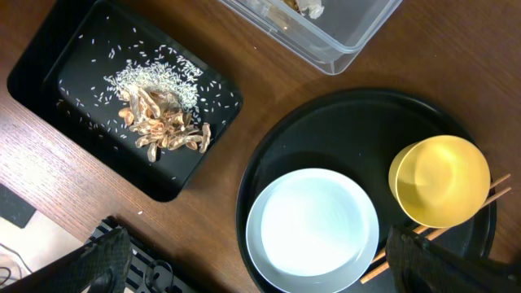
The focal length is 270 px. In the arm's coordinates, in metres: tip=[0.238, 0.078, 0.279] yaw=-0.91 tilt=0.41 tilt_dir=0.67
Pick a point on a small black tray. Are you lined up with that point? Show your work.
Small black tray: at (344, 134)
Where the gripper would land: (262, 161)
Error right in the image ≈ 0.118 m
Error up in the image ≈ 0.038 m
Image right, in the arm's axes = (cos(yaw), sin(yaw)) = (cos(-0.91), sin(-0.91)) = (0.614, -0.790)
Image up, in the arm's axes = (-sin(yaw), cos(yaw)) = (0.790, 0.614)
Move = error right · image right + error up · image up = 0.118 · (0.614, -0.790) + 0.038 · (0.790, 0.614) = (0.102, -0.070) m
New position = tip + move = (0.238, 0.078) + (0.102, -0.070) = (0.340, 0.008) m
Length of the move = √(0.102² + (-0.070)²) = 0.124 m
Lined up (within 0.02 m)? 0.124 ≥ 0.02, so no
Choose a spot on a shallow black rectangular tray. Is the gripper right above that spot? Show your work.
Shallow black rectangular tray: at (89, 28)
Where the gripper would land: (262, 161)
Error right in the image ≈ -0.247 m
Error up in the image ≈ 0.189 m
Image right, in the arm's axes = (cos(yaw), sin(yaw)) = (cos(-0.91), sin(-0.91)) = (0.614, -0.790)
Image up, in the arm's axes = (-sin(yaw), cos(yaw)) = (0.790, 0.614)
Move = error right · image right + error up · image up = -0.247 · (0.614, -0.790) + 0.189 · (0.790, 0.614) = (-0.002, 0.311) m
New position = tip + move = (0.238, 0.078) + (-0.002, 0.311) = (0.236, 0.389) m
Length of the move = √((-0.002)² + 0.311²) = 0.311 m
Lined up (within 0.02 m)? 0.311 ≥ 0.02, so no
